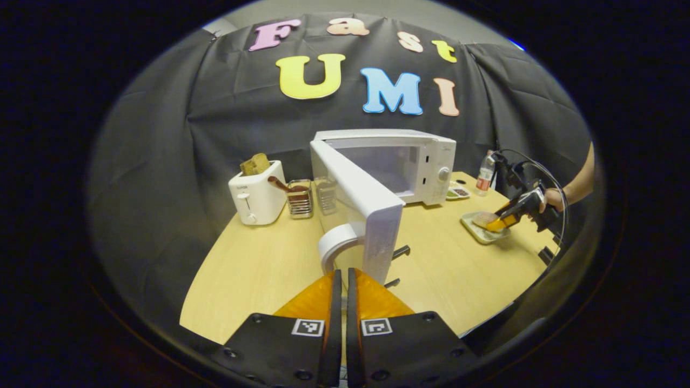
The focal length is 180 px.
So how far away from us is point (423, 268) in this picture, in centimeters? about 32.7 centimeters
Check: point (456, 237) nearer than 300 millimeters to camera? no
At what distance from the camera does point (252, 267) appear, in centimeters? about 33.7 centimeters
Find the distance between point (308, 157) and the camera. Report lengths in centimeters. about 80.4 centimeters
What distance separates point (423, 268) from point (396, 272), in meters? about 0.064 meters
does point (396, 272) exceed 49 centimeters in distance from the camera no
